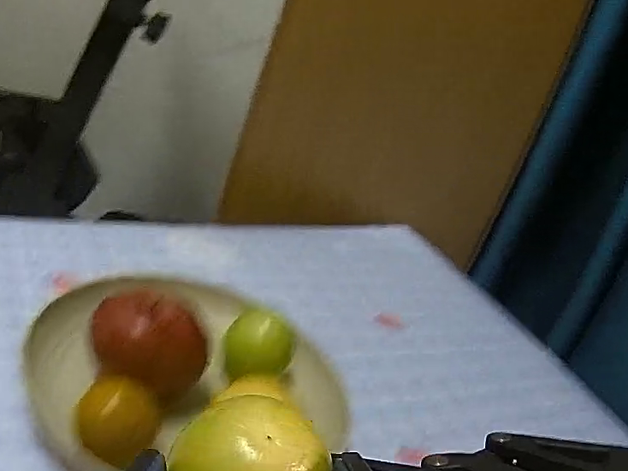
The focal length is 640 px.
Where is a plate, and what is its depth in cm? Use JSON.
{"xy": [60, 359], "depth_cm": 36.7}
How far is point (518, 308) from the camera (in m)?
0.742
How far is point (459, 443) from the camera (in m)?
0.427
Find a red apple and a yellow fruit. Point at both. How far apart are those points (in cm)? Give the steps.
Red apple: at (145, 336), depth: about 33.5 cm
Yellow fruit: at (117, 414), depth: about 30.6 cm
Offset in the image plane: about 3.9 cm
Depth offset = 33.5 - 30.6 = 2.9 cm
Straight-line distance = sqrt(offset in the image plane^2 + depth offset^2) = sqrt(3.9^2 + 2.9^2) = 4.9 cm
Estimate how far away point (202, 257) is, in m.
0.537
